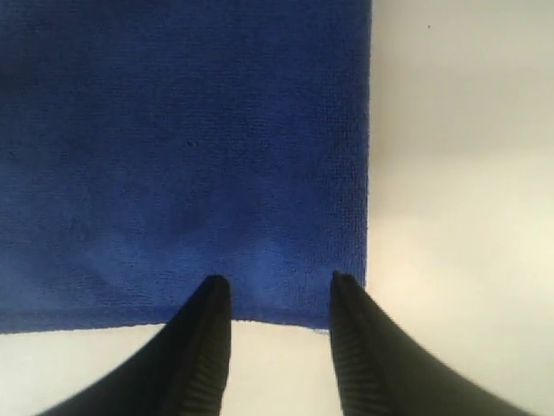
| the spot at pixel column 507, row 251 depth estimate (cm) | 15.5 |
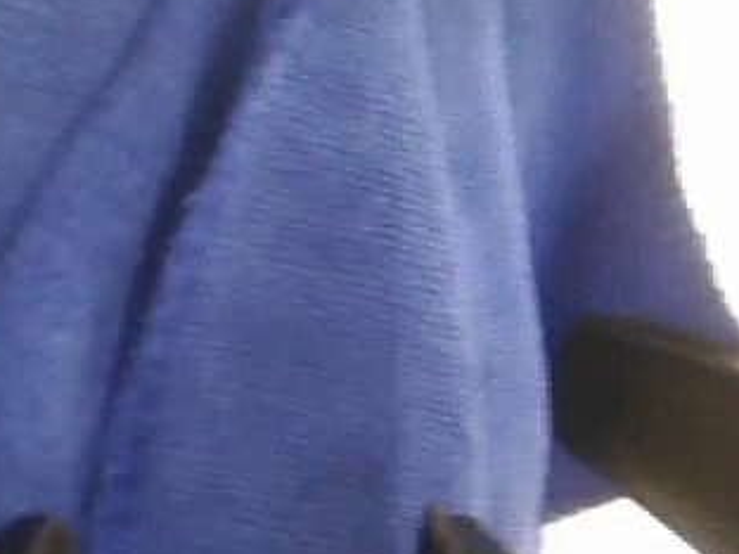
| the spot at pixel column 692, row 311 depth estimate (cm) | 19.8 |
